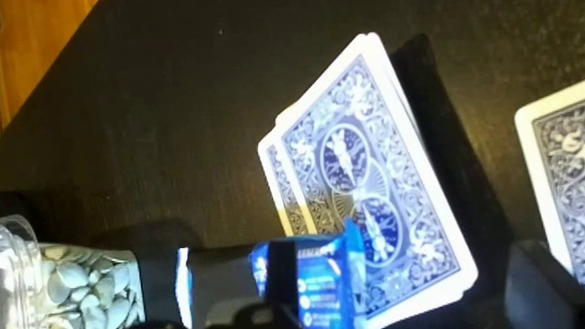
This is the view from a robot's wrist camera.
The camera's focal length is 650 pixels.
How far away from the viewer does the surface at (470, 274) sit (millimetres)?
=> 202 millimetres
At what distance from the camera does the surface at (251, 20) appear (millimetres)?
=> 292 millimetres
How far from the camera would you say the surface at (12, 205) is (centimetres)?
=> 50 centimetres
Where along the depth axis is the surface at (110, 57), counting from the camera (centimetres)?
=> 39 centimetres
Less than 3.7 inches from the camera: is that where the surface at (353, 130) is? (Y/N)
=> N
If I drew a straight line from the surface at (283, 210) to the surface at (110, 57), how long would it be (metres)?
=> 0.18 metres
